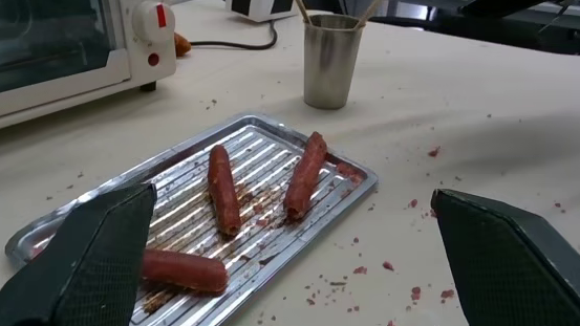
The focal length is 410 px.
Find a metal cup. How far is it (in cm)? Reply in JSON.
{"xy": [330, 38], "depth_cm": 40.7}
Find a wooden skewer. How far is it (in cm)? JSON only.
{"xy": [361, 24], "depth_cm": 40.6}
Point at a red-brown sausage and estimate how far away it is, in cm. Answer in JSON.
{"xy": [304, 178], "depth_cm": 30.0}
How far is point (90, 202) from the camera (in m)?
0.08
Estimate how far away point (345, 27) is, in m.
0.43
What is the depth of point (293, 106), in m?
0.45
